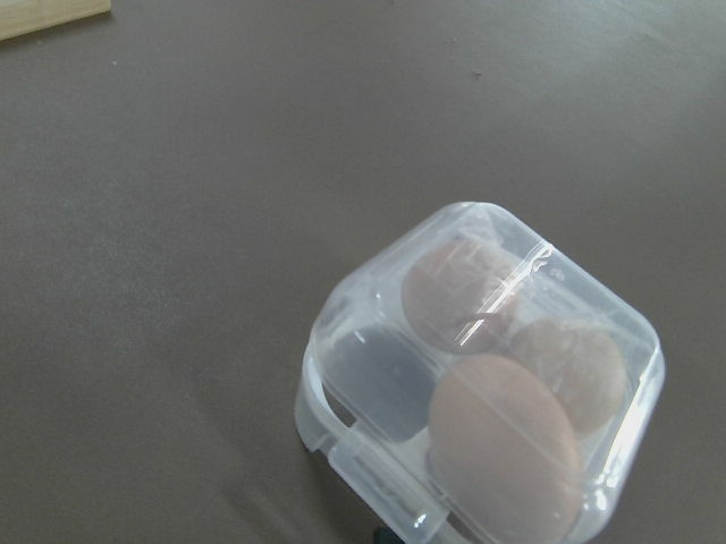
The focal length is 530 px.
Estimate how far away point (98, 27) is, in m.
0.303
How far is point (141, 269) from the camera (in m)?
0.219
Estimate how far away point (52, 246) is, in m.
0.215
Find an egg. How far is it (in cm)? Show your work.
Location: (505, 459)
Opposite edges: (431, 449), (579, 449)
Span in the image = 579 − 431 = 148 px
True span ≈ 4.4 cm
Depth = focal length × true span ÷ span in the image = 530 × 4.4 ÷ 148 = 15.8 cm
